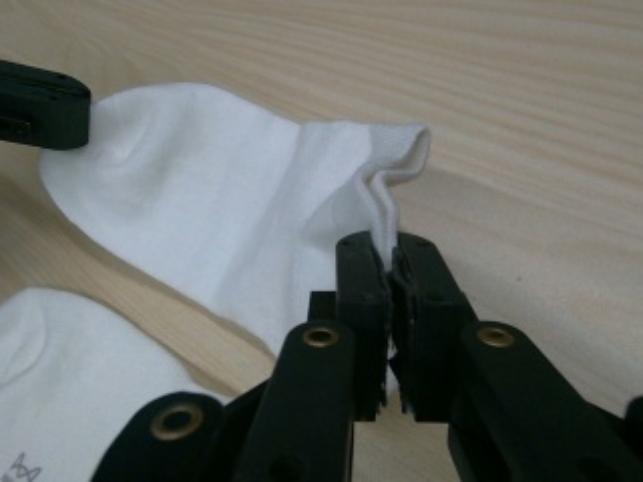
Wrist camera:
- distance camera to pixel (x=569, y=61) (centimeters): 18
- pixel (x=218, y=77) camera range (centimeters): 23
- pixel (x=9, y=314) depth value (centimeters): 19
- larger camera distance pixel (x=392, y=452) or pixel (x=55, y=298): pixel (x=55, y=298)
